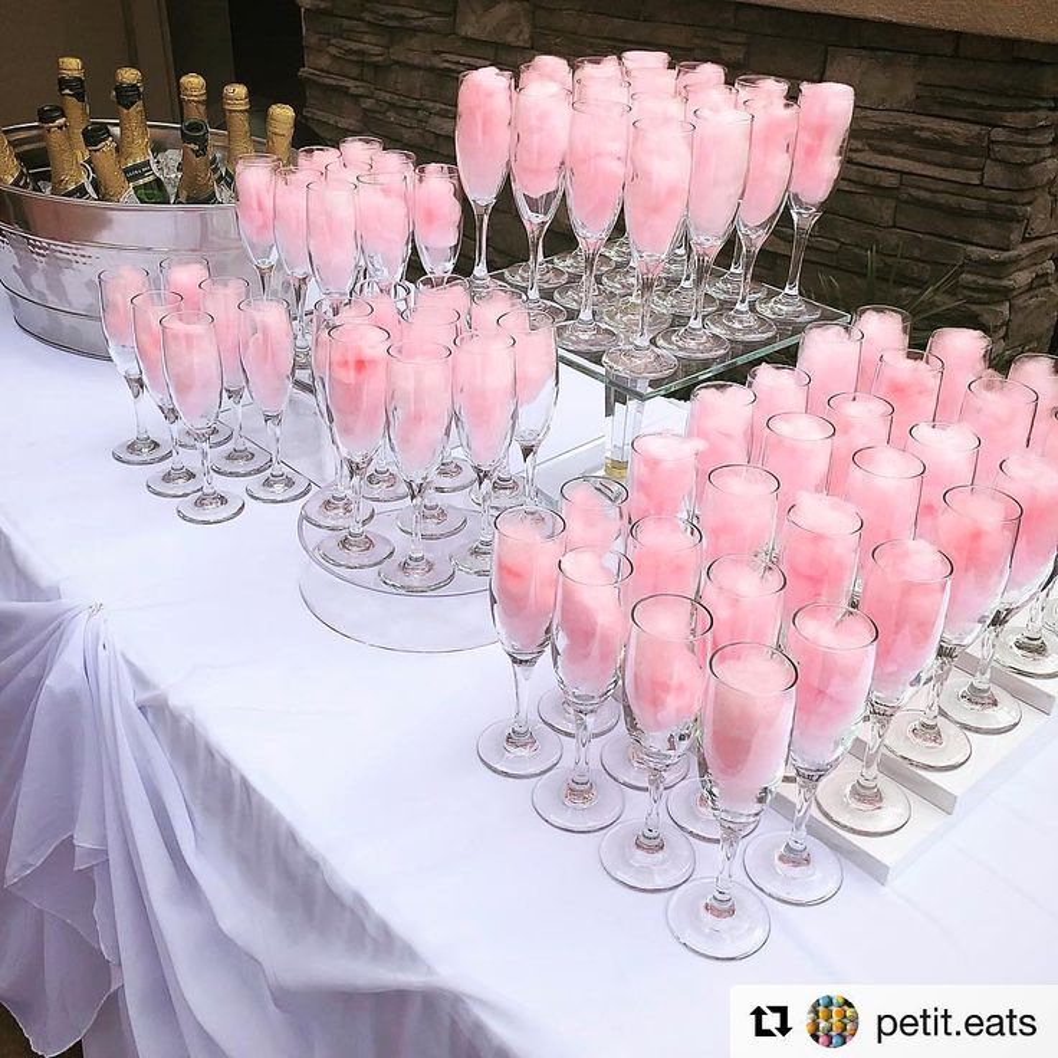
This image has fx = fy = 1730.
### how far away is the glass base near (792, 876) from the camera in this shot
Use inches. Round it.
44 in

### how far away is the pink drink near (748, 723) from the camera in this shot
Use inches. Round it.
40 in

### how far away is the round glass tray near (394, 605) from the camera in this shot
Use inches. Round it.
54 in

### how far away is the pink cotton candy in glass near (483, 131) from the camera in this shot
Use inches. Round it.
62 in

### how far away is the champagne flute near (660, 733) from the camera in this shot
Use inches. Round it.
42 in

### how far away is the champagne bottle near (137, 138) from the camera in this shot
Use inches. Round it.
73 in

